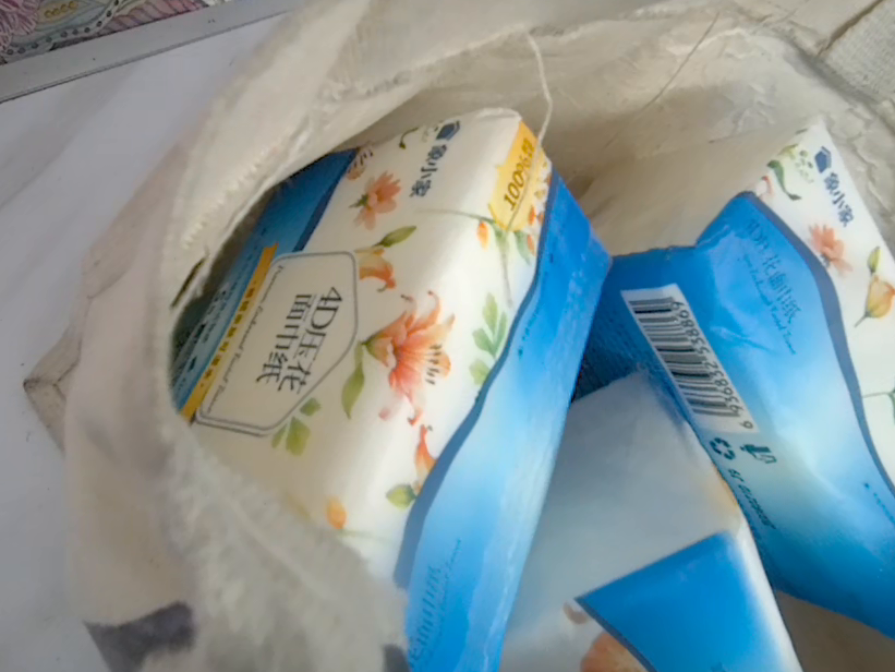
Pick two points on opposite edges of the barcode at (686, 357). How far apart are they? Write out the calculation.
True size ≈ 4.3 cm
Edges: (647, 289), (723, 422)
Size in the image = sqrt((723 - 647)^2 + (422 - 289)^2) = 153 px
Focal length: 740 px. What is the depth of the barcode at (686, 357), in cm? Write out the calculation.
Depth = focal length * true size / size in the image = 740 * 4.3 / 153 = 20.8 cm
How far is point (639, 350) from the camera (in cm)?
20.3
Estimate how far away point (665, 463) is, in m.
0.201
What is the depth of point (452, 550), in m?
0.122
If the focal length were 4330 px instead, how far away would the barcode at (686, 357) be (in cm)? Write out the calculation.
Depth = focal length * true size / size in the image = 4330 * 4.3 / 153 = 121.7 cm
